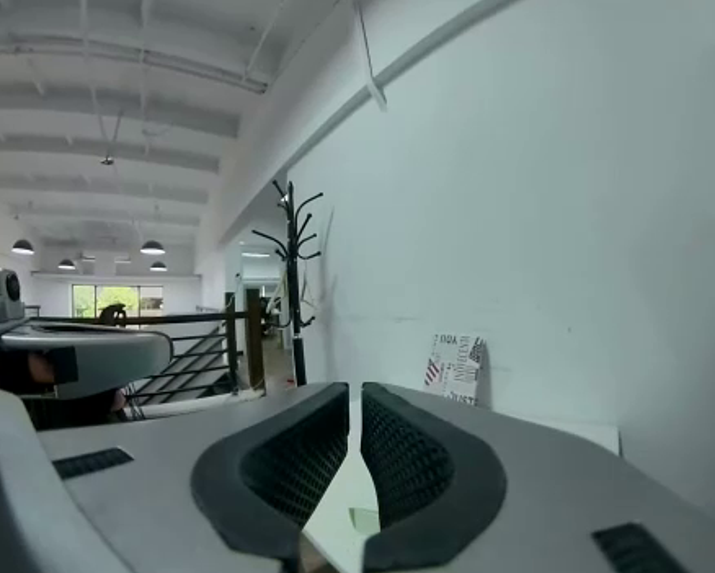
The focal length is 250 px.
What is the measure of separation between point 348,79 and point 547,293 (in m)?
1.381

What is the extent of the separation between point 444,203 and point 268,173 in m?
1.737

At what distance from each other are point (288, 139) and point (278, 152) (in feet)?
0.632

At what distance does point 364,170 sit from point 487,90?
0.632 m

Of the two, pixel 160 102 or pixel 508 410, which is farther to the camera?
pixel 160 102

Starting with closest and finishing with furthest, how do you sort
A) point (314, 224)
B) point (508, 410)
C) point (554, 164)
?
point (554, 164), point (508, 410), point (314, 224)

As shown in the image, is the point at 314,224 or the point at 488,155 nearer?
the point at 488,155

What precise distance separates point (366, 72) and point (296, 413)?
140.3 centimetres

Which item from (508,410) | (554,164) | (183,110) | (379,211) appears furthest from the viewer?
(183,110)

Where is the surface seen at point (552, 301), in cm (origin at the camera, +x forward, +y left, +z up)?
(56.1, -51.6, -4.8)

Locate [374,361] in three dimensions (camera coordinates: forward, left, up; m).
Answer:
(1.082, -0.076, -0.334)

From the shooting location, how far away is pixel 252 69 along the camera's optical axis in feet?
5.922

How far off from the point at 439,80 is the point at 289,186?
2.820ft

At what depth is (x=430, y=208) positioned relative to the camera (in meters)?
0.844

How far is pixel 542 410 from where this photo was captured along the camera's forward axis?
0.567 m

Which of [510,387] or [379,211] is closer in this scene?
[510,387]

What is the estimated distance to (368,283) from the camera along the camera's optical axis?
1.106m

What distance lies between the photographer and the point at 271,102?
202.9 cm

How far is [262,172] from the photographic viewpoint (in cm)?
211.0

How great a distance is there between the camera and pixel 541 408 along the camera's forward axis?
0.572 metres

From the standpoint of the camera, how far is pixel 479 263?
2.363ft

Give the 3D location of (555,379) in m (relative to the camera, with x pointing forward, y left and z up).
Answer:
(0.548, -0.530, -0.260)

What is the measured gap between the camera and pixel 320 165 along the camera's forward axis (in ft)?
4.587
